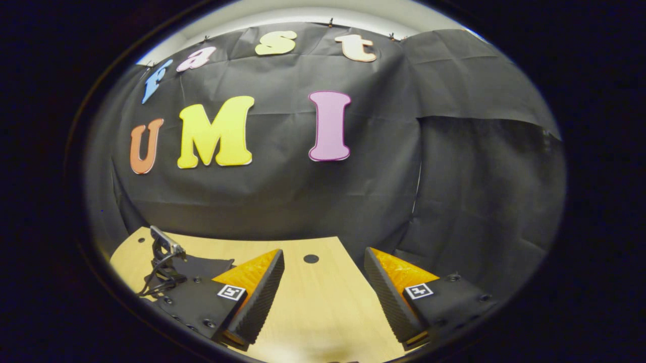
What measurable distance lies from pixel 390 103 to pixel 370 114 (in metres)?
0.147

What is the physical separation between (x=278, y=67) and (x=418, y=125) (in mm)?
759

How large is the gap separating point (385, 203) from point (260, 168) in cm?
60.8

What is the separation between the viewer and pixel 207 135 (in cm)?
50.8

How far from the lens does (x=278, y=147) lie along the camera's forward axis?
0.590m

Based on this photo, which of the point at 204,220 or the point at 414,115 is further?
the point at 414,115

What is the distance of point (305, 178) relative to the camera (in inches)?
25.32

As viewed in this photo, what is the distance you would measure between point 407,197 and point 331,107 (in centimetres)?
62.2

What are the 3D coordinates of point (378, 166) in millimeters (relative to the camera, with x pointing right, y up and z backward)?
(253, 100, -705)

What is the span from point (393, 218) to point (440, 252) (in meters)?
0.356

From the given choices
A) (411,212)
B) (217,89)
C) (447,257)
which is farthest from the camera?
(411,212)

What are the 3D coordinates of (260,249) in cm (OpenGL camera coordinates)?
(-26.6, -30.3, -59.6)

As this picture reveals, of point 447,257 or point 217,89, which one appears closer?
point 217,89

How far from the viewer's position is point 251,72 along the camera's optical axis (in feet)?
1.638

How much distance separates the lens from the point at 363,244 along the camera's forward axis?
31.42 inches

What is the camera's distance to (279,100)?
55.5cm

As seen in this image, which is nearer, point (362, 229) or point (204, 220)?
point (204, 220)

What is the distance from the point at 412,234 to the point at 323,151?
71.1cm

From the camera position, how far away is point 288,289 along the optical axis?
38.2 centimetres

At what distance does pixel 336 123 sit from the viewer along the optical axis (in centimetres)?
59.2

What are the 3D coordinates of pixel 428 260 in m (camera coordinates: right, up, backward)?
(0.588, -0.476, -0.671)

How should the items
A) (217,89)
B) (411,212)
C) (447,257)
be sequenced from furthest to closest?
(411,212) → (447,257) → (217,89)

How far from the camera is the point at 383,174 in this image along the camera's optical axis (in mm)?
718
